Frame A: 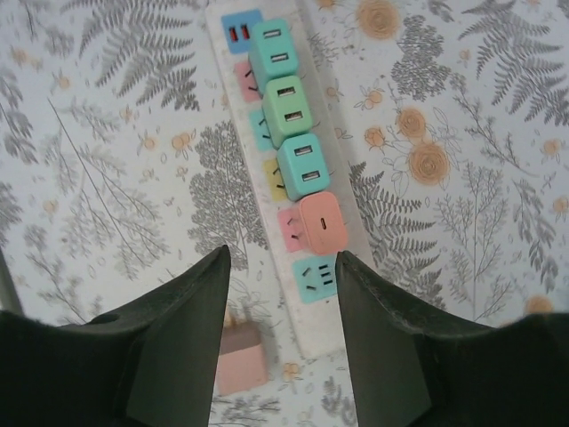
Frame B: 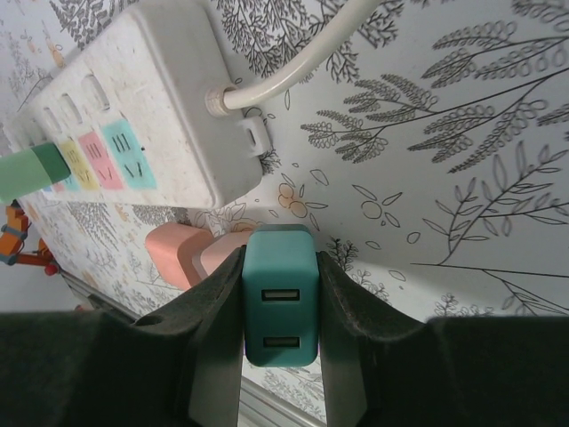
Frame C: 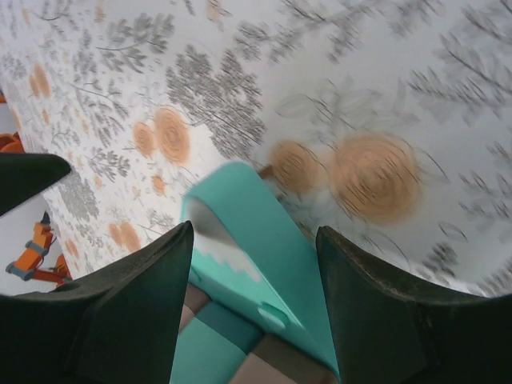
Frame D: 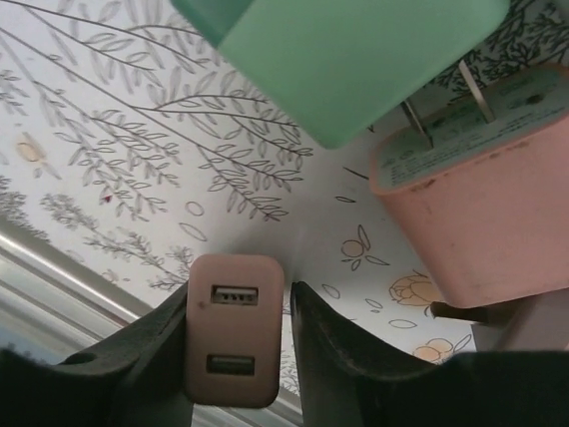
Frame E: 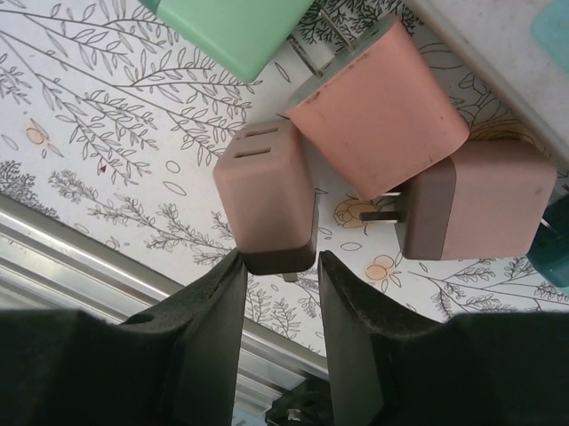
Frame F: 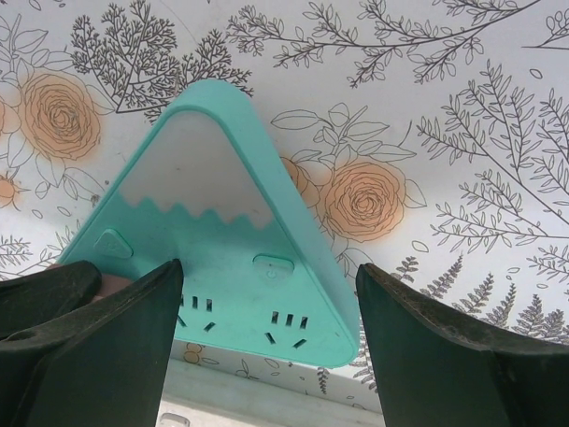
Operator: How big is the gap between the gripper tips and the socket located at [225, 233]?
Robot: 27 millimetres.
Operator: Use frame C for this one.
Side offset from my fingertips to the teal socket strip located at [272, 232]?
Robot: 8 millimetres to the right.
